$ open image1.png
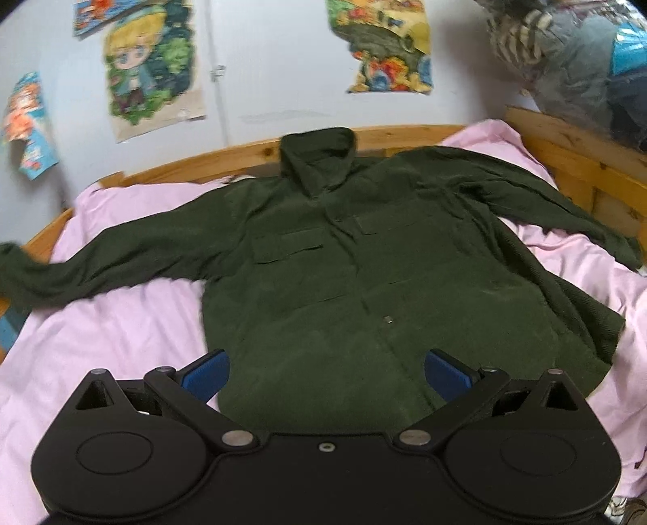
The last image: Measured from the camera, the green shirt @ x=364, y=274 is 18.6 in away.
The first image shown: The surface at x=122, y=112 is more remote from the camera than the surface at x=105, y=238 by 6.4 in.
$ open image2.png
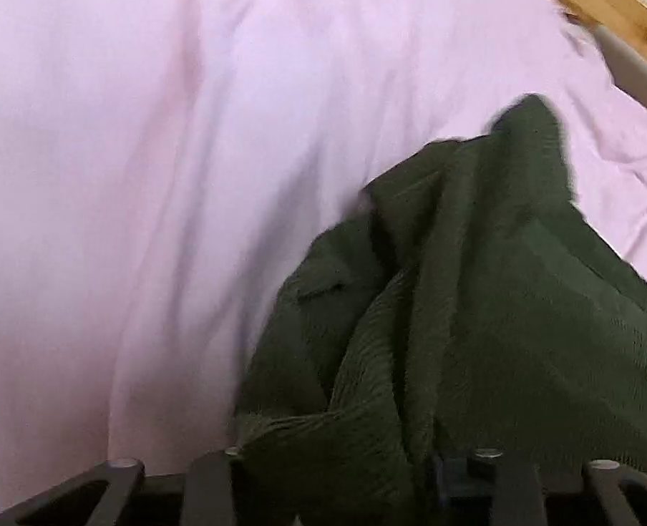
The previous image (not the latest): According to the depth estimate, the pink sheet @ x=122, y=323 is 13.5 in from the camera.
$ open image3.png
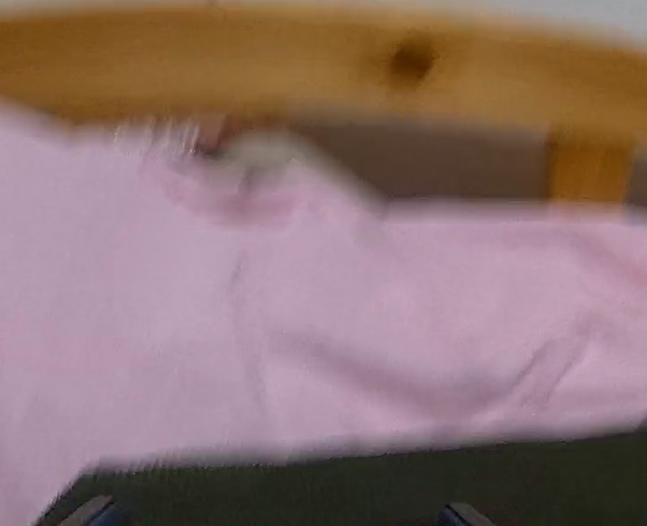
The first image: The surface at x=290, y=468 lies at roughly 2.0 in from the camera.
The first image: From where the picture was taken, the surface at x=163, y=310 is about 15.5 in away.
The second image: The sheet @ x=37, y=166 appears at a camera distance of 5.6 in.
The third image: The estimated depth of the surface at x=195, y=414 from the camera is 8.8 in.
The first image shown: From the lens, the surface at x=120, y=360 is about 12.1 in away.
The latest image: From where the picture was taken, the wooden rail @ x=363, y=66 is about 12.8 in away.
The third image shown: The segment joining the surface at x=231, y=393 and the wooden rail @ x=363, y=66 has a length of 7.0 in.
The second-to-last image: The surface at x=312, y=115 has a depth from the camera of 8.8 in.
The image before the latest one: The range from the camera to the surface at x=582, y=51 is 18.4 in.
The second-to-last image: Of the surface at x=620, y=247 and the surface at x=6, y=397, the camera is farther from the surface at x=620, y=247.
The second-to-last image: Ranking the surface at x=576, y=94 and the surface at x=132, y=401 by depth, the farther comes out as the surface at x=576, y=94.
